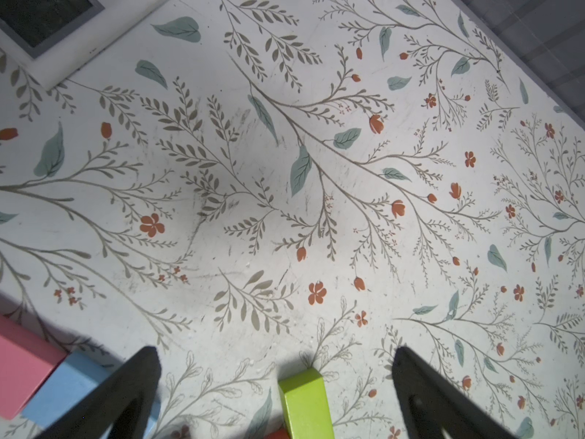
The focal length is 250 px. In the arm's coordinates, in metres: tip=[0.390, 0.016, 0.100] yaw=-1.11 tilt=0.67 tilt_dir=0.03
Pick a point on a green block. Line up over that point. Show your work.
Green block: pixel (303, 403)
Going straight down, the gripper lands at: (238, 312)
Gap right in the picture: about 0.042 m
Gap up in the picture: about -0.057 m
Picture right, in the arm's axes = (cos(yaw), sin(yaw)) = (cos(-1.11), sin(-1.11)) = (0.445, -0.896)
Picture up, in the arm's axes = (-sin(yaw), cos(yaw)) = (0.896, 0.445)
Move = gap right * picture right + gap up * picture up = 0.042 * (0.445, -0.896) + (-0.057) * (0.896, 0.445) = (-0.032, -0.063) m
Target = tip + move = (0.390, 0.016) + (-0.032, -0.063) = (0.358, -0.047) m
Distance to move = sqrt((-0.032)^2 + (-0.063)^2) = 0.071 m
Lined up before moving (within 0.02 m)? 0.071 >= 0.02, so no
